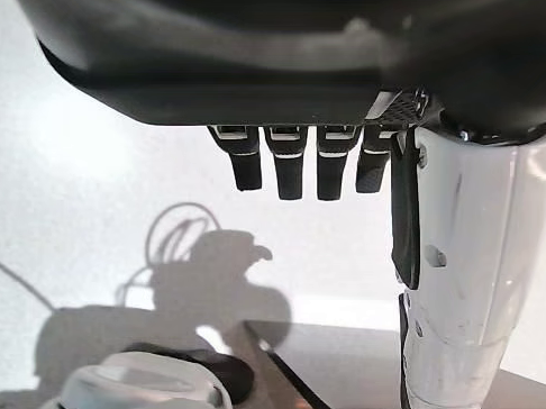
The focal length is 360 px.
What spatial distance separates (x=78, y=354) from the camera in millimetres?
495

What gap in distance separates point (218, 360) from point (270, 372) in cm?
7.9

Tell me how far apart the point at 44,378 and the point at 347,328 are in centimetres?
41.9

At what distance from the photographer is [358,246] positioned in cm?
61.5

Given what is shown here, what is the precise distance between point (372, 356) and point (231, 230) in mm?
309

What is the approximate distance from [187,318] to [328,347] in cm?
22.3

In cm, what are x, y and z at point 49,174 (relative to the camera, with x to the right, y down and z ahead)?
(-30.4, -4.0, 54.1)

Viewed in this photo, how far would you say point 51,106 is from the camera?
0.560 meters

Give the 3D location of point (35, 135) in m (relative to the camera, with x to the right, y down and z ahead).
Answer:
(-0.326, -0.094, 0.548)

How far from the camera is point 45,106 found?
55.8cm

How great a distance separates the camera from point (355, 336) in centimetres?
57.9

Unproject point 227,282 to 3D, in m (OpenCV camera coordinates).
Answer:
(-0.068, 0.119, 0.557)

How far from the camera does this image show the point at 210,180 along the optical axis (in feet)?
1.919

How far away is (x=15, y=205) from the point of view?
0.524m

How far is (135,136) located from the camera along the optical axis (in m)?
0.575

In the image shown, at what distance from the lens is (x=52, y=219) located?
529 mm

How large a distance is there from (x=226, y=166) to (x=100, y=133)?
0.182 meters

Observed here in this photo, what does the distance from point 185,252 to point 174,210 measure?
0.212ft
